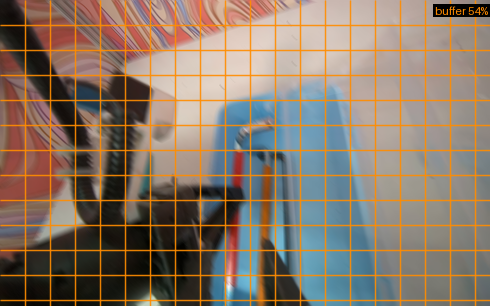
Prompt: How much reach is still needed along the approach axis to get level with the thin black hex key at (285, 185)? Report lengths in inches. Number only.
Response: 5.2

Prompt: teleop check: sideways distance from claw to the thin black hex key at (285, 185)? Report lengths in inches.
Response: 2.8 to the right

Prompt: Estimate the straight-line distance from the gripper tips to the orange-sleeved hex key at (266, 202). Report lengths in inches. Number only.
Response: 5.6

